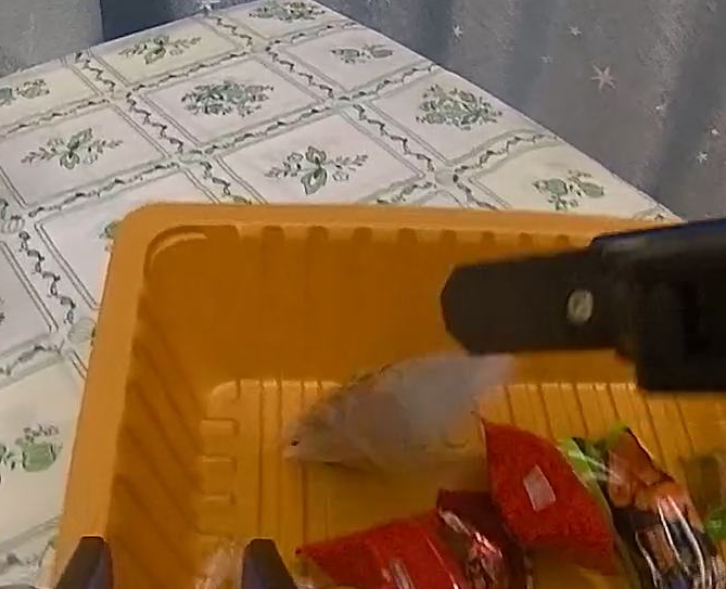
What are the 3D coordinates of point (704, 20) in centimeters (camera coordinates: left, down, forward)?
(-45.2, -34.9, 93.6)

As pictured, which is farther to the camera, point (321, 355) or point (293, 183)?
point (293, 183)

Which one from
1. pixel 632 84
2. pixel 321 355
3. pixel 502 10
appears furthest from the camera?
pixel 632 84

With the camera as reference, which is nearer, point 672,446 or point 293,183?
point 672,446

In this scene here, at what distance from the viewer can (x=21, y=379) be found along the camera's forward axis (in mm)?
294

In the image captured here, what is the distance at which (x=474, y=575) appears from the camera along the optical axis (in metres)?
0.234

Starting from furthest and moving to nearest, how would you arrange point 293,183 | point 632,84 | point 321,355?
point 632,84
point 293,183
point 321,355

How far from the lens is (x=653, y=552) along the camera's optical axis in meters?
0.249

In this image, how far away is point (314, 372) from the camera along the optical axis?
30.4cm

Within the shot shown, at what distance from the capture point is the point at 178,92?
0.463 m

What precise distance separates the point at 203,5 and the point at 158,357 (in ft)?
1.416

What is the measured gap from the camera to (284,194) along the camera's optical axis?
394 millimetres

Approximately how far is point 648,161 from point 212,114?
57.2 cm

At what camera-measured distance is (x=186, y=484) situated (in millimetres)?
254

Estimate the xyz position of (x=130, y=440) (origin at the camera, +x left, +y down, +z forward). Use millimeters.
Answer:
(63, 40, 213)

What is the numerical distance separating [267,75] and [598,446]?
309 millimetres

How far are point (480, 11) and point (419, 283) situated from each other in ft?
1.683

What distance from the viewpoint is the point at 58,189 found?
38.4 cm

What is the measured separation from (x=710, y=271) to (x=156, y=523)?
0.567 ft

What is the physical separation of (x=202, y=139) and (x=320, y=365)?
17.9 cm

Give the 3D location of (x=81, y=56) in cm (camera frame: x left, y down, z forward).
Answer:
(17.8, -16.0, 49.4)

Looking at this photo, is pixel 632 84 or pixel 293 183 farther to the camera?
pixel 632 84

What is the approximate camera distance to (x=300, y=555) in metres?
0.250
